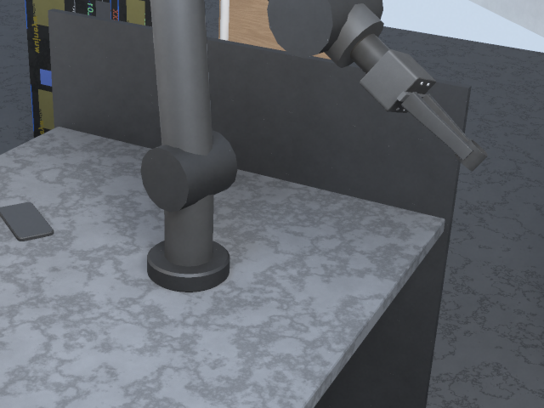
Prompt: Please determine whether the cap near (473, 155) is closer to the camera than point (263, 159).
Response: yes

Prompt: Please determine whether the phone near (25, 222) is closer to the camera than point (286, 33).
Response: no

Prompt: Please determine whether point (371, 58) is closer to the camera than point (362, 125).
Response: yes

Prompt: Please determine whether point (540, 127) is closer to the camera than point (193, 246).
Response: no

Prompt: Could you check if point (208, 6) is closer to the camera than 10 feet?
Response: no

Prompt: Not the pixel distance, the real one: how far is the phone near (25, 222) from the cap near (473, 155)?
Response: 3.0 feet

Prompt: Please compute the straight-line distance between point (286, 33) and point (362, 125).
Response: 2.2 feet

